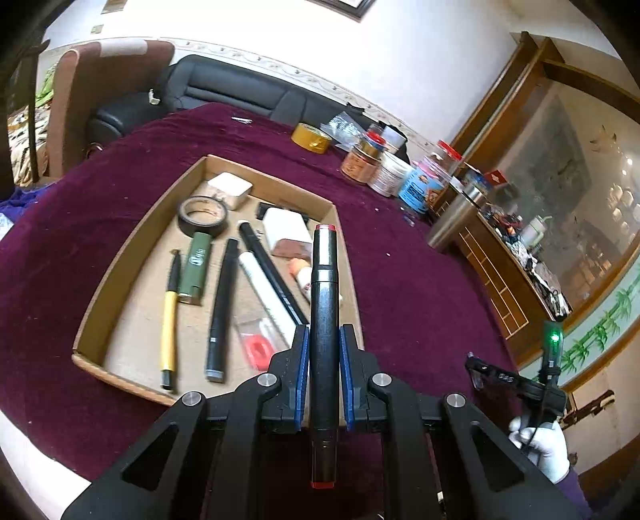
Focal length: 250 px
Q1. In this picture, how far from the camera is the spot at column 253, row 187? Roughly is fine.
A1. The spot at column 253, row 187 is at a depth of 0.32 m.

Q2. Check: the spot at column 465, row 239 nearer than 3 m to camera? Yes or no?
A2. Yes

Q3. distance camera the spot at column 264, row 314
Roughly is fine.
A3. The camera sees the spot at column 264, row 314 at a depth of 0.21 m.

